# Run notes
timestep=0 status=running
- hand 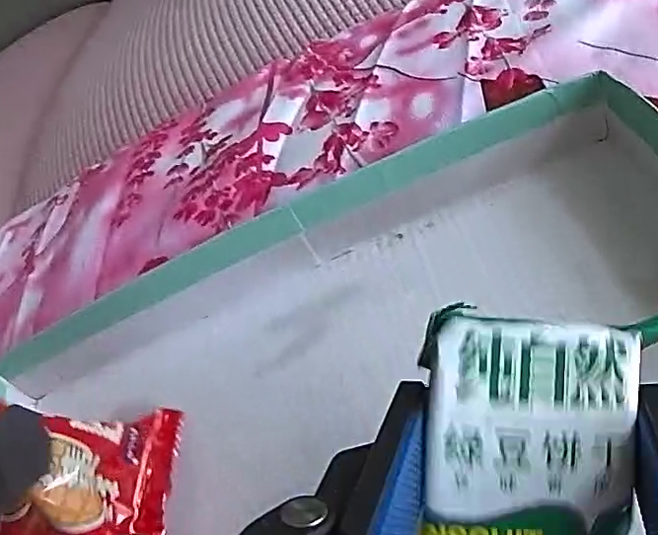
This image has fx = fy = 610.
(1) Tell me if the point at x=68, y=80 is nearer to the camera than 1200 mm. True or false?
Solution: true
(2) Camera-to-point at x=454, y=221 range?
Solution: The depth is 214 mm.
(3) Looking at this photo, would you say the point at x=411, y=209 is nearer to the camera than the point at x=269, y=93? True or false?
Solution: true
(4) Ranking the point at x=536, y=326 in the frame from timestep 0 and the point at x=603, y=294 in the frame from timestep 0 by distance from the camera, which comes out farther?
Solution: The farther one is the point at x=603, y=294 in the frame from timestep 0.
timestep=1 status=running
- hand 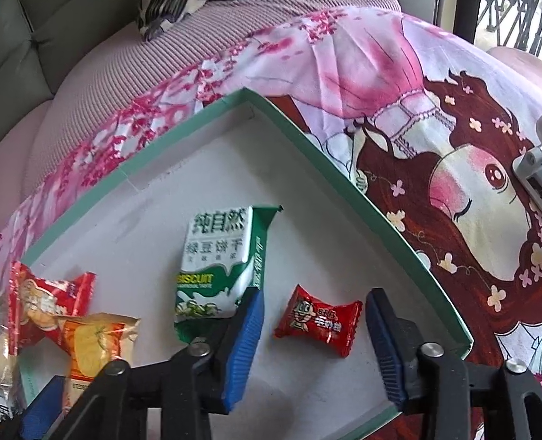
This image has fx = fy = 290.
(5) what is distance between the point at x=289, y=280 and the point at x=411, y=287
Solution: Roughly 66 mm.
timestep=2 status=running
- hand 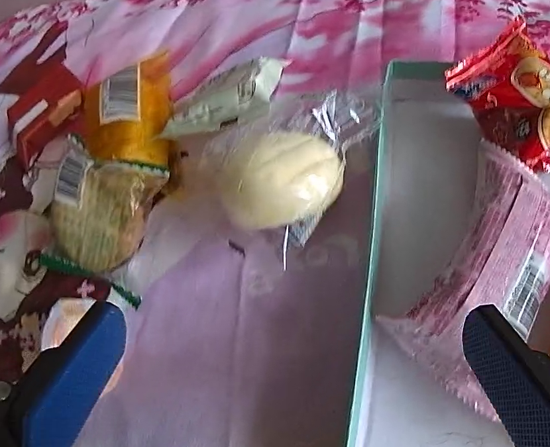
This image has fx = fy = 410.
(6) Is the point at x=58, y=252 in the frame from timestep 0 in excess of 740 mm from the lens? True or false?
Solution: false
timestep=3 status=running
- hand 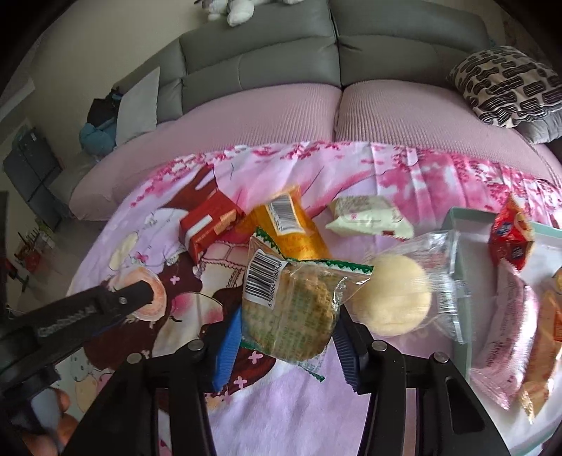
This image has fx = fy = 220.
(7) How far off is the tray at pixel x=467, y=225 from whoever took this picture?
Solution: Depth: 155 mm.
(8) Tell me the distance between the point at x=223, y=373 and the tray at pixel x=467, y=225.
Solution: Roughly 231 mm in a straight line.
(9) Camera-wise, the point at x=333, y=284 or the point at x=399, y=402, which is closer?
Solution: Should be the point at x=399, y=402.
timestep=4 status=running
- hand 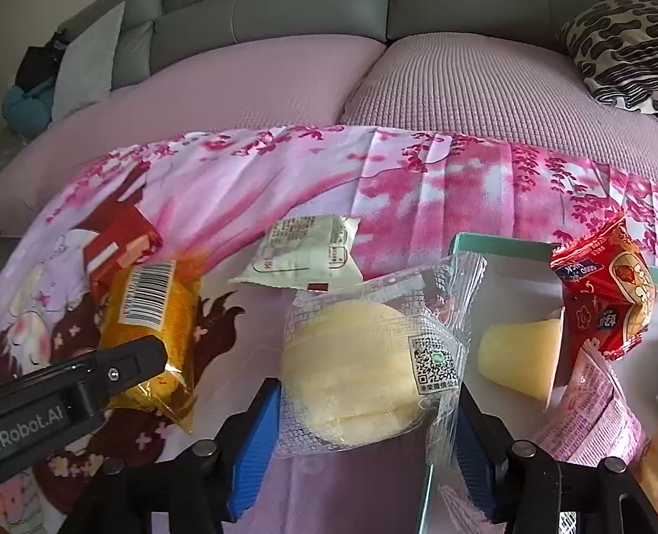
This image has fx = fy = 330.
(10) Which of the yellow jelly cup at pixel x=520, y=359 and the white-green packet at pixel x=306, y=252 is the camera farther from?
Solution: Looks like the white-green packet.
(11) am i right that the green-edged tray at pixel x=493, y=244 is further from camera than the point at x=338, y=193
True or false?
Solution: false
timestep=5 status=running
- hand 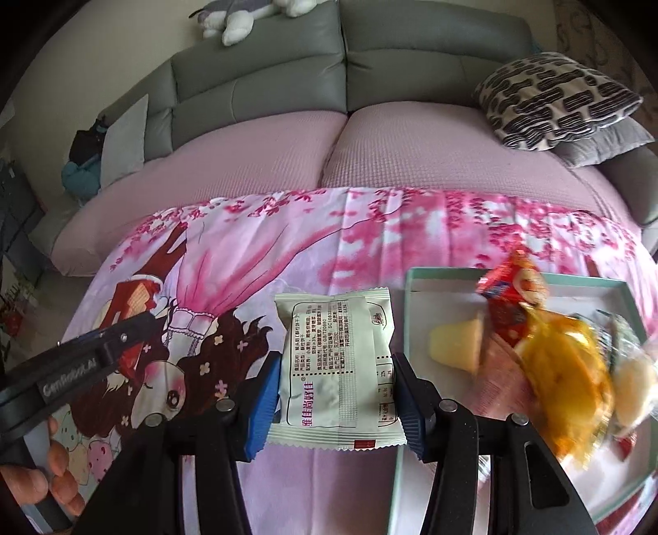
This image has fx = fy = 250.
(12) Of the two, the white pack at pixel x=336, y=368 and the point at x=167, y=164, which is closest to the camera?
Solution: The white pack at pixel x=336, y=368 is closer.
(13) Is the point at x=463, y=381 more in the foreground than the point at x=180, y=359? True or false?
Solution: true
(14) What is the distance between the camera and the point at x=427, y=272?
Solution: Its depth is about 197 mm.
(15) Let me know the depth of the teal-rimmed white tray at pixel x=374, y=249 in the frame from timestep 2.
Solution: About 163 mm from the camera.
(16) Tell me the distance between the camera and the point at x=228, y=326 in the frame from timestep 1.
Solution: The point at x=228, y=326 in the frame from timestep 1 sits about 93 mm away.
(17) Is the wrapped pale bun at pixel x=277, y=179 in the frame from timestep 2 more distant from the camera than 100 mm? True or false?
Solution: true
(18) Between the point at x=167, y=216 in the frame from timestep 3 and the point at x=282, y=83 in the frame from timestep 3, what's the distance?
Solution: Approximately 750 mm.
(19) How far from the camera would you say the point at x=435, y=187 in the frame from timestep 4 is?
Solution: Roughly 230 mm from the viewpoint.
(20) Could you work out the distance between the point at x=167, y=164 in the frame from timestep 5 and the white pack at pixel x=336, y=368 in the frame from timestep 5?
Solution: My estimate is 888 mm.
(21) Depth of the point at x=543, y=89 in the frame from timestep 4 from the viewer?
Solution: I'd say 328 mm.
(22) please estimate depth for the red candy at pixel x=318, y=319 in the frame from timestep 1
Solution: I'd say 129 mm.
